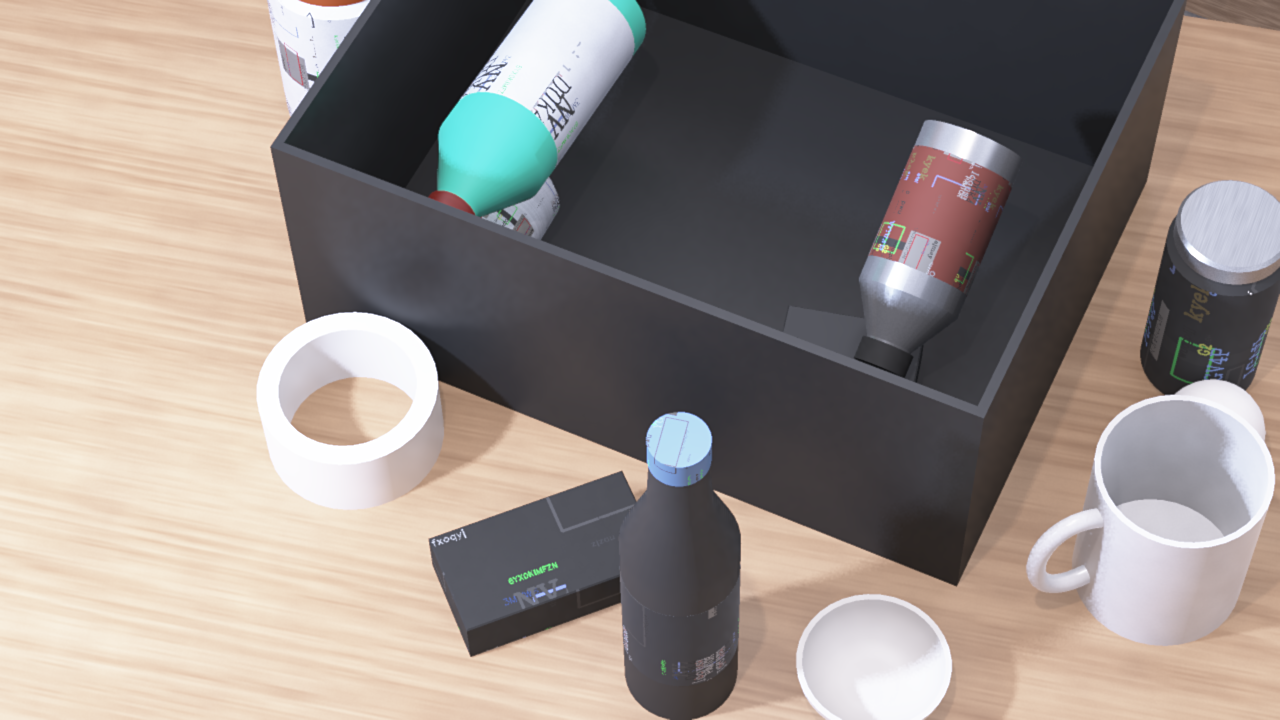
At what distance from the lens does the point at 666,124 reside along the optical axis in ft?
5.567

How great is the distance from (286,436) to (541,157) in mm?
206

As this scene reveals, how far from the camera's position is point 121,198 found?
1677 mm

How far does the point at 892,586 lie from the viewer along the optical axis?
1525 mm

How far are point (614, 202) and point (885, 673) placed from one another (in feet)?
1.124

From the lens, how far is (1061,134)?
1664mm

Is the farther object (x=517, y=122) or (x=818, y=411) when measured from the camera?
(x=517, y=122)

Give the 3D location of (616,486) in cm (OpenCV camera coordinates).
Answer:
(-1.3, 6.8, 152.6)

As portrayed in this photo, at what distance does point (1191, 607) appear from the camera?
146.8 cm

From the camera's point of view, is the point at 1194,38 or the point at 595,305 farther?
the point at 1194,38

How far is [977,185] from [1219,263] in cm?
13.7

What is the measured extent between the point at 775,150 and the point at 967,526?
0.312 metres

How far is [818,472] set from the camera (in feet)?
4.902

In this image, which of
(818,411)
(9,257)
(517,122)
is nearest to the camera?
(818,411)

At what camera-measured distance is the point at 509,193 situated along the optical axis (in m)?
1.546

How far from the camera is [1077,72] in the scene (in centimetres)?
161.4

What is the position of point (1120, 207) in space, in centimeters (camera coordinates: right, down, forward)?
(27.1, -8.6, 159.5)

